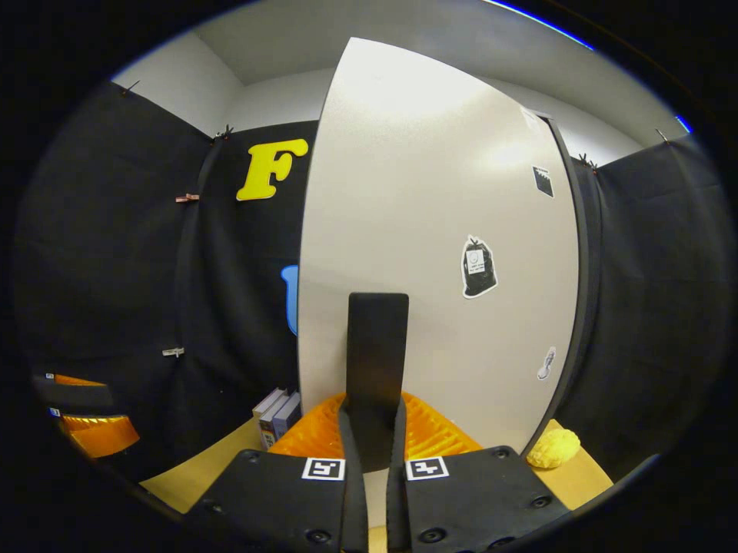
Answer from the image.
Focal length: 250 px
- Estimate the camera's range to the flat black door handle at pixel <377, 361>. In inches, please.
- 4.8 in
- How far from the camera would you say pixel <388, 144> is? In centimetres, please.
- 17.1 cm
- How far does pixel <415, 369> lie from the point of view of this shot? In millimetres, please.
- 159 mm
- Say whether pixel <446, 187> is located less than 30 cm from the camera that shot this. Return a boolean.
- True
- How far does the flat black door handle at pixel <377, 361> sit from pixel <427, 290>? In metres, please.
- 0.070 m
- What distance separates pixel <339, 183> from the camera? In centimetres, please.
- 16.3 cm
